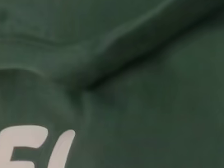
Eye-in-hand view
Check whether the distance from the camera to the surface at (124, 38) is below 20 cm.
no
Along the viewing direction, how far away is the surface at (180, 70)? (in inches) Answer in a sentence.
In this image, the depth of the surface at (180, 70) is roughly 10.8 in.
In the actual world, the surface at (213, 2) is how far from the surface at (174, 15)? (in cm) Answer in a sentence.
Between the surface at (213, 2) and the surface at (174, 15), the distance is 2.3 cm.
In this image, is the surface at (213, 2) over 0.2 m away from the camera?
yes
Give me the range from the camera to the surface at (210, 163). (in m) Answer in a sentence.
From the viewpoint of this photo, the surface at (210, 163) is 0.245 m away.
